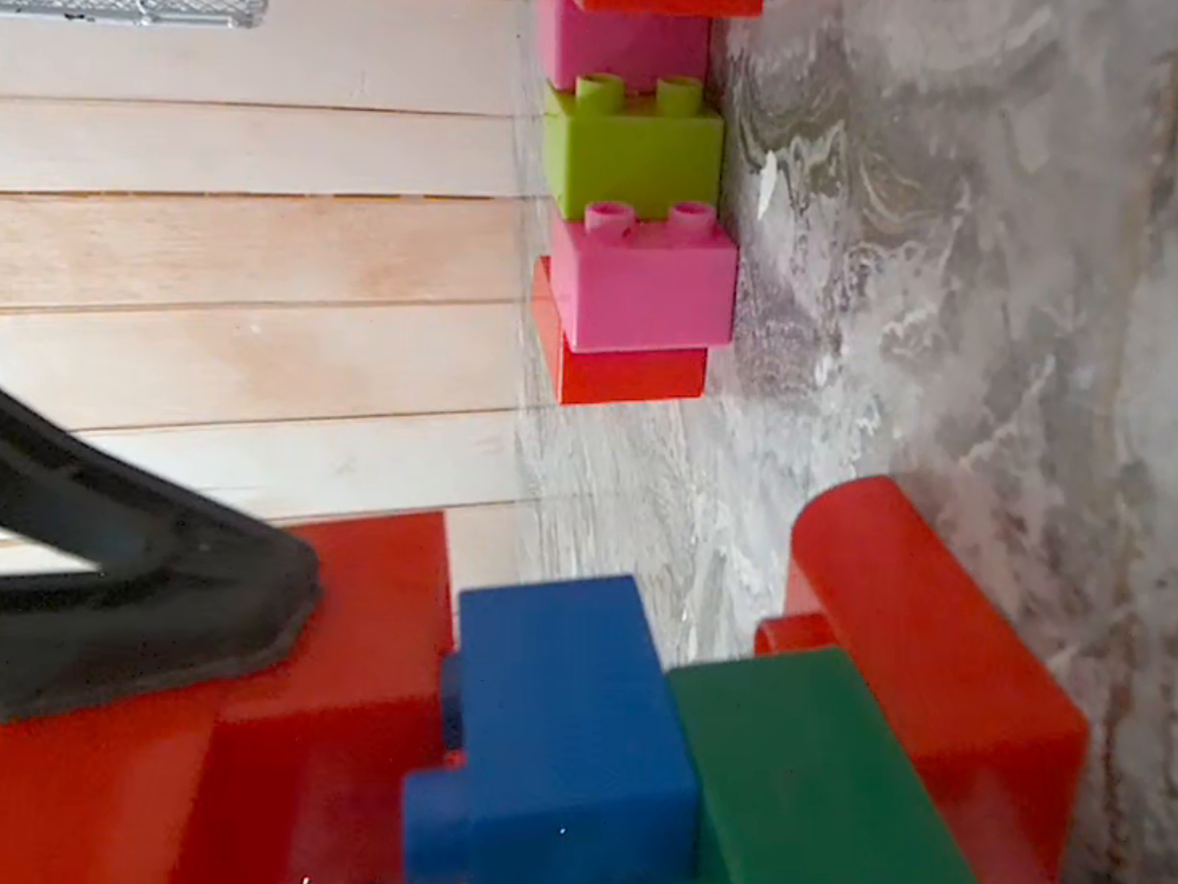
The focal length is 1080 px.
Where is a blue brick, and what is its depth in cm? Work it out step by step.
Position in the image: (556, 833)
Edges: (405, 855), (698, 827)
Apparent size = sqrt((698 - 405)^2 + (855 - 827)^2) = 294 px
Real size: about 2.3 cm
Distance from the camera = focal length * real size / apparent size = 1080 * 2.3 / 294 = 8.4 cm
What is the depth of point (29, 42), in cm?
58.6
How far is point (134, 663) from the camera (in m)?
0.10
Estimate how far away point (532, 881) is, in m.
0.08
